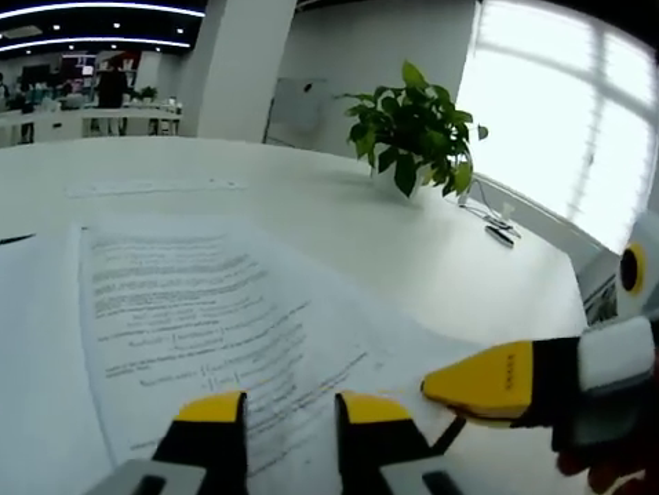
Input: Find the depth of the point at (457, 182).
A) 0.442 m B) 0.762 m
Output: B)
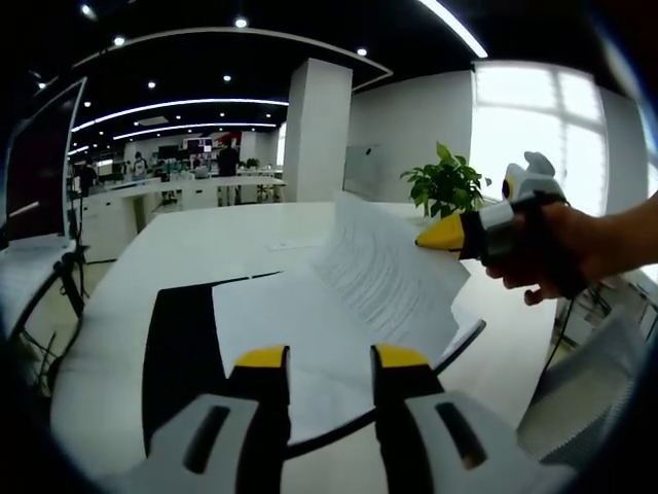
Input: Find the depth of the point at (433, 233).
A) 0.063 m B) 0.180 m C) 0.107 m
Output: B)
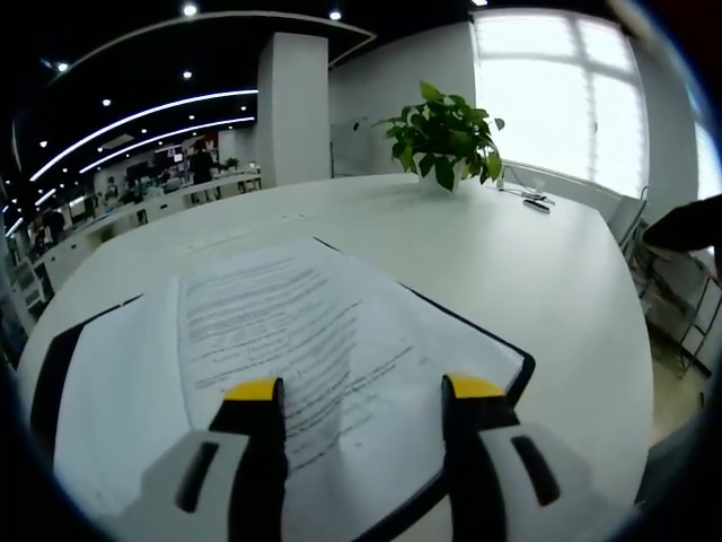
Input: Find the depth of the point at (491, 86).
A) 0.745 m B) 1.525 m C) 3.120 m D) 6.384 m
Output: B)
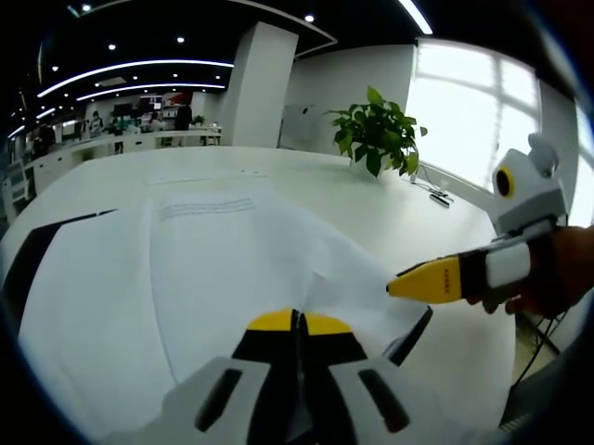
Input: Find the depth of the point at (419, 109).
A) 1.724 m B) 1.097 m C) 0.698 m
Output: A)
